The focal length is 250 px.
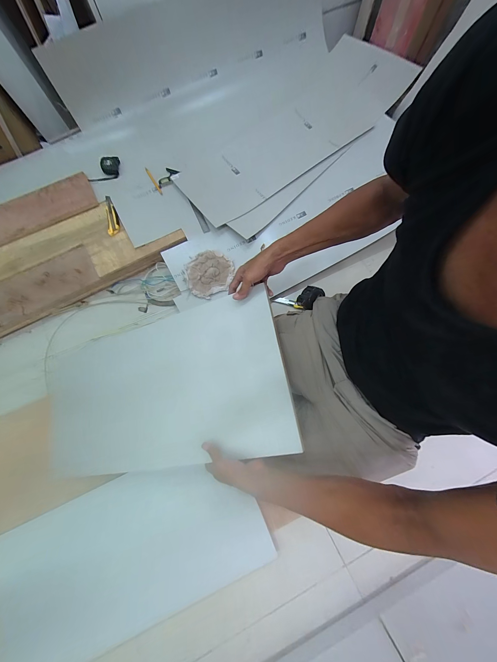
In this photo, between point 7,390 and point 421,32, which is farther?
point 421,32

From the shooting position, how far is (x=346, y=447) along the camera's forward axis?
51.8 cm

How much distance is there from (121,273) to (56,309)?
27.4 centimetres

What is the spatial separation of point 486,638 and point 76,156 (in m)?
2.23

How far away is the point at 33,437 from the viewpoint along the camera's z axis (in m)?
0.80

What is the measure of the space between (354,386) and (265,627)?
0.73m

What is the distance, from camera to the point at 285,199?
901 mm

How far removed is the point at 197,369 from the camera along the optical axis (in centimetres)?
61.0

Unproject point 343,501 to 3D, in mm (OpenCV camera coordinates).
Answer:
(150, 270, 388)

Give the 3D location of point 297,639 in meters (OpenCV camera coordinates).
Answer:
(0.129, 0.816, 0.649)

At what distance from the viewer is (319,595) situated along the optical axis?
0.67m

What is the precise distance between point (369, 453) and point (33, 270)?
3.916 feet

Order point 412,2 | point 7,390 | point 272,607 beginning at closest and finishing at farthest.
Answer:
1. point 272,607
2. point 7,390
3. point 412,2

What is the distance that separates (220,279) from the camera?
0.87 meters

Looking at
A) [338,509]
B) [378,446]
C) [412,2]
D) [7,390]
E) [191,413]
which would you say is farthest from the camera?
[412,2]

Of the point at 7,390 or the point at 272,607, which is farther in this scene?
the point at 7,390

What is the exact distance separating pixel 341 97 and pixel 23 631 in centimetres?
222.7

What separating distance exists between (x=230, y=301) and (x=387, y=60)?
140.5 centimetres

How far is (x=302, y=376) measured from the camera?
583 mm

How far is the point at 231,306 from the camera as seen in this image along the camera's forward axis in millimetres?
592

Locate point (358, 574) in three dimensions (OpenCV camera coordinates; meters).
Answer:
(0.302, 0.668, 0.674)

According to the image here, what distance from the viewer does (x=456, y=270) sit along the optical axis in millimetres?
212

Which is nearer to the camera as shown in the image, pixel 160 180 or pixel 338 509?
pixel 338 509
